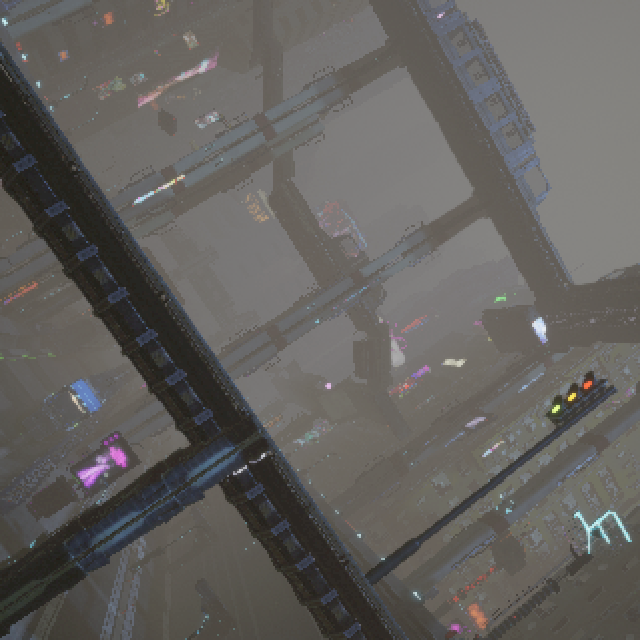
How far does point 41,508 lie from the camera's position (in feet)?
117

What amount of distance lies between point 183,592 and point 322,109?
137 feet

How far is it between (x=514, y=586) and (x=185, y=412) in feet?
219

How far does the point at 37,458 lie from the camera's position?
1712 inches

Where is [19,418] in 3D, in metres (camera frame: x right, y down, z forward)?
(-22.23, 7.59, 49.39)

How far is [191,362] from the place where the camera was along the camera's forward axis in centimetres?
1809

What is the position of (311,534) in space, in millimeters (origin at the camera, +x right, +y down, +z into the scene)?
(-188, 6399, 18573)

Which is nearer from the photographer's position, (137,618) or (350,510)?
(137,618)

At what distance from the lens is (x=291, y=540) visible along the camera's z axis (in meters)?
18.7

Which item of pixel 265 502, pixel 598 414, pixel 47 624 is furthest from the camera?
pixel 598 414

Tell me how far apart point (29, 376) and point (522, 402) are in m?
52.8

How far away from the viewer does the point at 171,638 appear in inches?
1675

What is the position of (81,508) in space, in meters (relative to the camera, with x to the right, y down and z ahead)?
(-15.02, 12.17, 41.30)

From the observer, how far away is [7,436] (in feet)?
145

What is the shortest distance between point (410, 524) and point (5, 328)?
4499 centimetres

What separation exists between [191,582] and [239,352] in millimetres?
19005

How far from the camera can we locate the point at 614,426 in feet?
138

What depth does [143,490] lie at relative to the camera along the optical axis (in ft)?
58.8

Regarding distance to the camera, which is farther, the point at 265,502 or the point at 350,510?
the point at 350,510

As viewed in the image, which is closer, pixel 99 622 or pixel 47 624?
pixel 47 624

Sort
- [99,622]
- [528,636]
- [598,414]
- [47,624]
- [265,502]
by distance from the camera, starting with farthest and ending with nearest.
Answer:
[598,414] > [528,636] > [99,622] > [47,624] > [265,502]

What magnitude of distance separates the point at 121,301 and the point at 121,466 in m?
21.4

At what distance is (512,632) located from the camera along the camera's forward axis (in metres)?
37.2
